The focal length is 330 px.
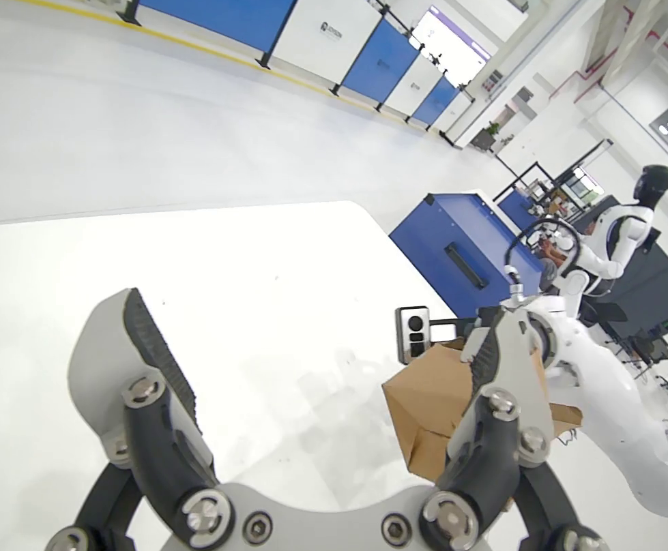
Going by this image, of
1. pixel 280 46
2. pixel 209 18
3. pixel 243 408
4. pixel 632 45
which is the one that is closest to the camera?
pixel 243 408

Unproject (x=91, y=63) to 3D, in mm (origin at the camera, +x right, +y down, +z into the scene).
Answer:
(-1328, -1168, 1746)

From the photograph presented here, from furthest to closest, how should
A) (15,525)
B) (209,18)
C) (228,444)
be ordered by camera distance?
1. (209,18)
2. (228,444)
3. (15,525)

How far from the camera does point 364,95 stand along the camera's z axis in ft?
15.61

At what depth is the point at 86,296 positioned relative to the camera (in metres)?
0.31

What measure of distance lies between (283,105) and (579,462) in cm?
384.6

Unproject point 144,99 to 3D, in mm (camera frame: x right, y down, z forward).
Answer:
(-1059, -987, 1829)

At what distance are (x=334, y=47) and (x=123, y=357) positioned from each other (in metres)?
4.56

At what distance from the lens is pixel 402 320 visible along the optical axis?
361 millimetres

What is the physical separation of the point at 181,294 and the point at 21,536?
254 mm

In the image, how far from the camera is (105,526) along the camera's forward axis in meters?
0.07

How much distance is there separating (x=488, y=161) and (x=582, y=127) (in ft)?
4.97

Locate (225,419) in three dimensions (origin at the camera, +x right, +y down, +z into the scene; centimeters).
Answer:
(-11.0, 14.6, 31.7)

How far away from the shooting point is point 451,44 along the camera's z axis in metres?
5.49

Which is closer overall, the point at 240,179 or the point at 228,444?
the point at 228,444

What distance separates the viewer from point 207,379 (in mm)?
333

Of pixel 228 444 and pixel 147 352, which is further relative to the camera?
pixel 228 444

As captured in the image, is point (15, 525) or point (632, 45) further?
point (632, 45)

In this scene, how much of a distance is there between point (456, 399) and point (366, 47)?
482.1 centimetres

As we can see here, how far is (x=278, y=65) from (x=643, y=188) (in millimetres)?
3528

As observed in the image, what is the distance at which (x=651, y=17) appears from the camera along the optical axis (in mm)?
4236

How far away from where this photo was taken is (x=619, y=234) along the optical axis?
197.1 cm

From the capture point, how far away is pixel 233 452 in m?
0.30
